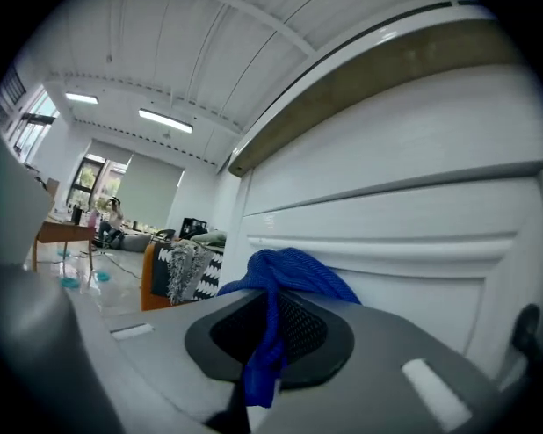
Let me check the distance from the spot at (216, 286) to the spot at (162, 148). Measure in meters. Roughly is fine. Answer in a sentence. The Euclidean distance from the spot at (216, 286) to the spot at (162, 148) measures 4.5 meters.
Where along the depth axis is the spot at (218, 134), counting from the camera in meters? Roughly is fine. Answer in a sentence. Relative to the camera, the spot at (218, 134) sits at a depth of 2.6 meters.
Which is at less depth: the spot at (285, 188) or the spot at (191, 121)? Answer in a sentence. Comparing the spot at (285, 188) and the spot at (191, 121), the smaller distance from the camera belongs to the spot at (285, 188).
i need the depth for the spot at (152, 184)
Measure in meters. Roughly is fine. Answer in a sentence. The range from the camera to the spot at (152, 184) is 2.9 meters.
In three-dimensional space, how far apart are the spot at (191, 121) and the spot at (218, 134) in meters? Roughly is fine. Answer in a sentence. Between the spot at (191, 121) and the spot at (218, 134), the distance is 0.7 meters.
